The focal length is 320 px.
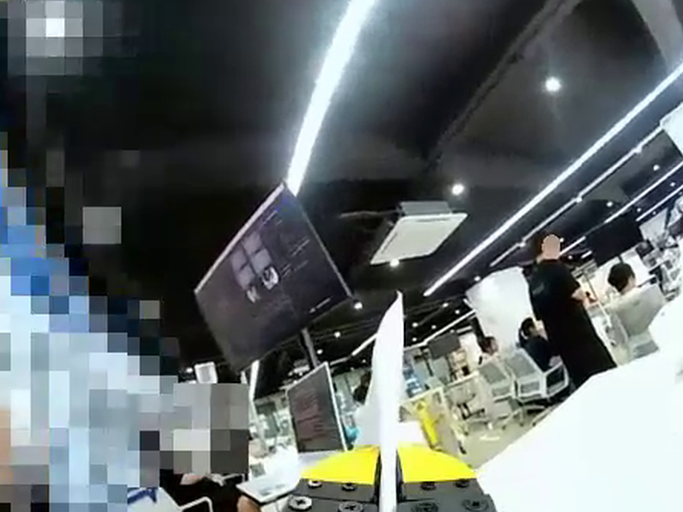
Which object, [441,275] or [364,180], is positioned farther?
[441,275]

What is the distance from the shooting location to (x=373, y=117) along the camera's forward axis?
244.6cm

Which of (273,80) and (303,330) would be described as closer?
(303,330)

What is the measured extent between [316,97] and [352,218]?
1.694 metres

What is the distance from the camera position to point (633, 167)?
3.697 metres

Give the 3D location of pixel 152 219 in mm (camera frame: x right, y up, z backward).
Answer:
(-1694, 373, -2534)

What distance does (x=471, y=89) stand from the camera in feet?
7.654

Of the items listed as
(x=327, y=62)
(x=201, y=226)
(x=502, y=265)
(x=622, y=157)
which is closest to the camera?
(x=327, y=62)

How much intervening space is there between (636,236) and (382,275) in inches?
135.12

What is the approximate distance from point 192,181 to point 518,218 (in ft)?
13.476

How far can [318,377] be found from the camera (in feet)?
2.669

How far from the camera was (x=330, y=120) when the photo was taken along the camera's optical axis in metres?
2.372

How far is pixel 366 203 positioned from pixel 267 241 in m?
2.548

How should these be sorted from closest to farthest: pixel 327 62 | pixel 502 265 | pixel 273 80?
1. pixel 327 62
2. pixel 273 80
3. pixel 502 265

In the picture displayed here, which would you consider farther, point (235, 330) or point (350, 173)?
point (350, 173)

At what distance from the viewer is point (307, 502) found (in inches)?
2.60

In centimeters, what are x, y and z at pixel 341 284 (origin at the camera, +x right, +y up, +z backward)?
(0.0, -6.8, -77.3)

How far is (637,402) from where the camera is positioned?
414 millimetres

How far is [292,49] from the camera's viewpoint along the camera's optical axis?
5.750ft

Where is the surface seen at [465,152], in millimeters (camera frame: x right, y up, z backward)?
(1213, 1086, -2989)

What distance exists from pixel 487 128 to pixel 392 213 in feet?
4.349

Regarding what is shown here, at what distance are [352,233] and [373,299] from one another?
188.5 cm

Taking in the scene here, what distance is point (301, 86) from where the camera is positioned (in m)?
2.013
